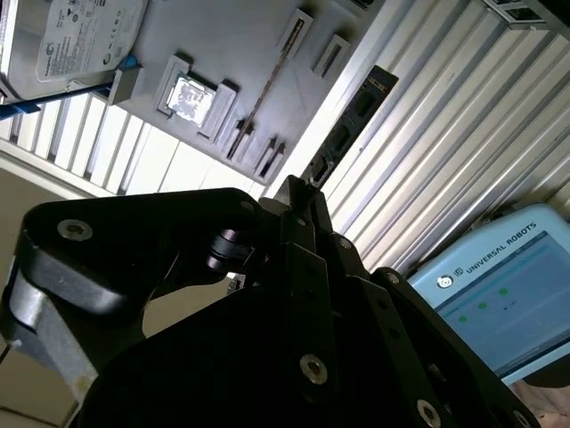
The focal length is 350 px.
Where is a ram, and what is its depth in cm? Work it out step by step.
Pixel: (349, 120)
Edge pixels: (313, 176), (387, 71)
Span in pixels = sqrt((387 - 313)^2 + (176 - 71)^2) = 128 px
Actual span ≈ 5.2 cm
Distance = focal length * actual span / span in pixels = 350 * 5.2 / 128 = 14.2 cm
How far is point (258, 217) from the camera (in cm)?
10.7
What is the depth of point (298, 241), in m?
0.10
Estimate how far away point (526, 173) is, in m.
0.36
